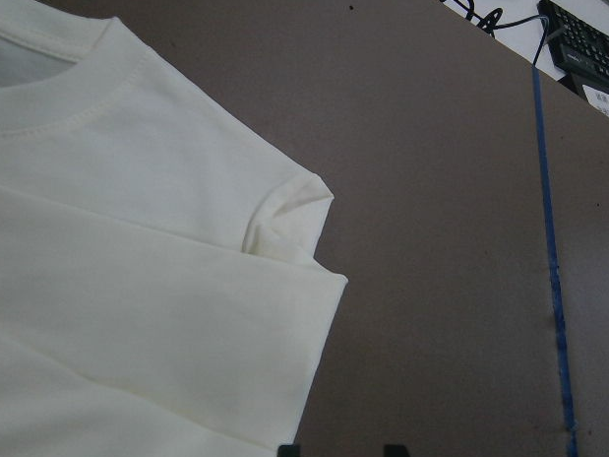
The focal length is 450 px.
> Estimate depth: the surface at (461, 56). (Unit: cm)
about 40.4 centimeters
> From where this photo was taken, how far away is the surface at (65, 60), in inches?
about 8.7 inches
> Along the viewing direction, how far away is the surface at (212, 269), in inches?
about 8.5 inches
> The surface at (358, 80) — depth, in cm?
about 32.7 centimeters
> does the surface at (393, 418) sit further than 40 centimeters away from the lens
no
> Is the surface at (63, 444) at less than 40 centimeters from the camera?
yes
